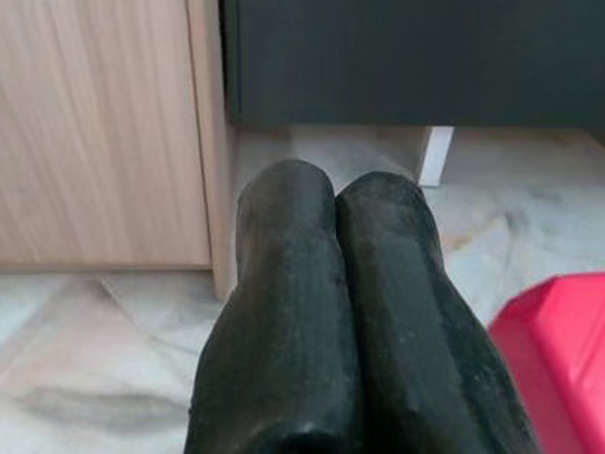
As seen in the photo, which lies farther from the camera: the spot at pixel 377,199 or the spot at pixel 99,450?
spot at pixel 99,450
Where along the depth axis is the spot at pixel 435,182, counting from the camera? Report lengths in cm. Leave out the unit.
115.8
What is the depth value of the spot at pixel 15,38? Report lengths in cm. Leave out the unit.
59.3
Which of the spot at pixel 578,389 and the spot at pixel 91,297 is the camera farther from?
spot at pixel 91,297
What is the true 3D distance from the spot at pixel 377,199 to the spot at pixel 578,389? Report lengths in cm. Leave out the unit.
36.2
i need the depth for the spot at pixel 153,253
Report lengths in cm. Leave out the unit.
86.5
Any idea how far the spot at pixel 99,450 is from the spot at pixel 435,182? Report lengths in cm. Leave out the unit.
73.0
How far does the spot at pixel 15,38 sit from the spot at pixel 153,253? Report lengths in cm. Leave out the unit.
36.4
